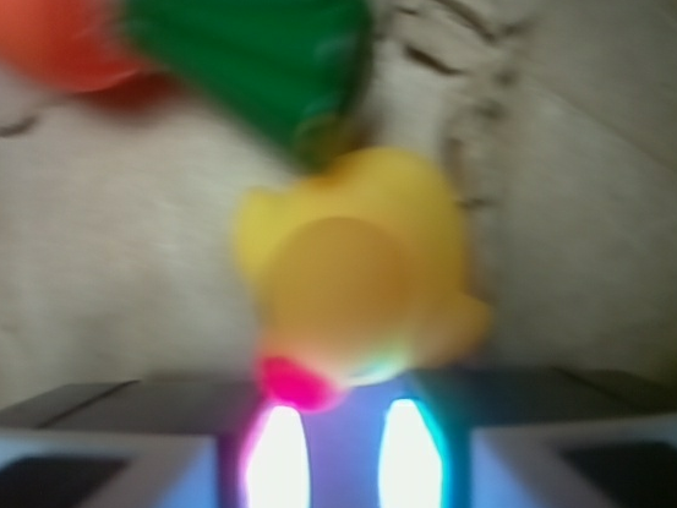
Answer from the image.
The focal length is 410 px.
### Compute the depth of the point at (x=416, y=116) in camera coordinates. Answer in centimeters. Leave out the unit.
6.4

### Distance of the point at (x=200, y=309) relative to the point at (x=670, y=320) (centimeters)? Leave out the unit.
7.6

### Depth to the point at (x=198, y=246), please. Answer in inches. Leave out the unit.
2.6

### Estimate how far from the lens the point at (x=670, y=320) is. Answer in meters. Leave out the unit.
0.062

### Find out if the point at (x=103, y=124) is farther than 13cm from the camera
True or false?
false

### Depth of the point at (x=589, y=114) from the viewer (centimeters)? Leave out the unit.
6.1

